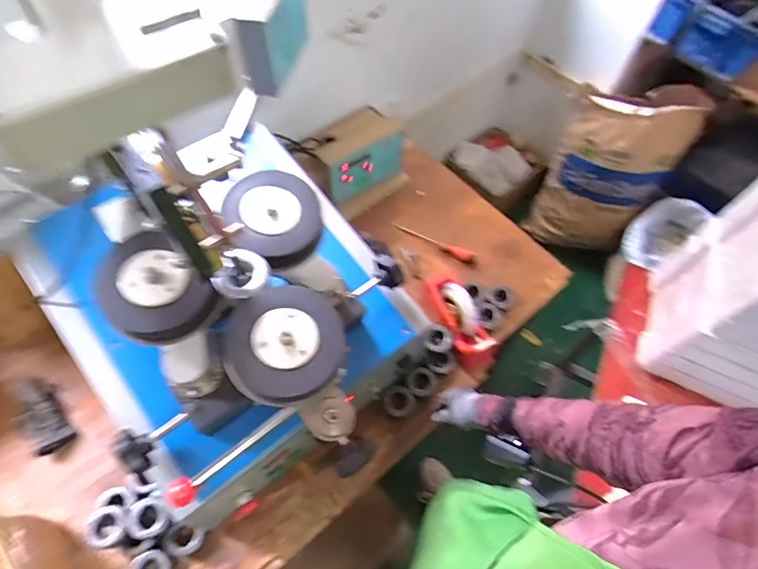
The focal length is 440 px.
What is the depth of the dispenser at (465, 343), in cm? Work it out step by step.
Edge pixels: (439, 273), (485, 367)
Real size ~ 21.9 cm
Size in the image = sqrt((485 - 439)**2 + (367 - 273)**2) = 105 px
Distance = focal length * real size / size in the image = 440 * 21.9 / 105 = 91.8 cm
